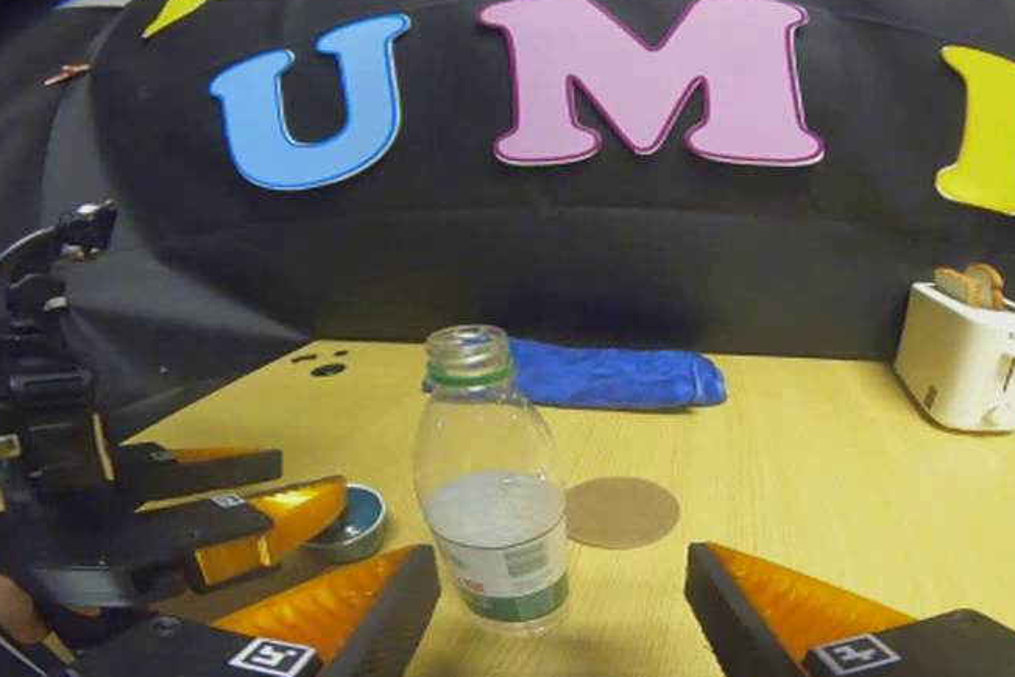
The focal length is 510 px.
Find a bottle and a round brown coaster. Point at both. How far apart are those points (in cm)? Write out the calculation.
Bottle: pixel (485, 474), depth ≈ 21.0 cm
Round brown coaster: pixel (624, 509), depth ≈ 42.9 cm
Difference across the image ≈ 11.2 cm
Depth difference = 42.9 − 21.0 = 21.9 cm
Distance = √(difference across the image² + depth difference²) = √(11.2² + 21.9²) = 24.6 cm
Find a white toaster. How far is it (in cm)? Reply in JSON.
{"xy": [970, 365], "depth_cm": 43.8}
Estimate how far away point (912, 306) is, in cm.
57.4
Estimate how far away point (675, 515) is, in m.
0.411
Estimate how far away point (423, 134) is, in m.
0.605
